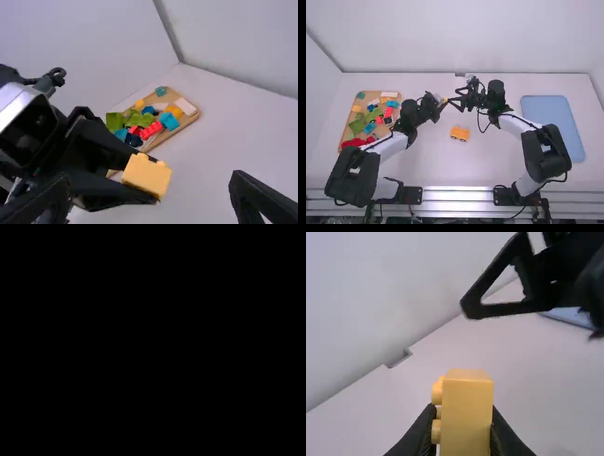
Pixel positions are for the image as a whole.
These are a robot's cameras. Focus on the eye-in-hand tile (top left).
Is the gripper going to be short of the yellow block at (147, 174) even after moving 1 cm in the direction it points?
yes

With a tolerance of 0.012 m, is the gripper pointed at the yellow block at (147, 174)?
no

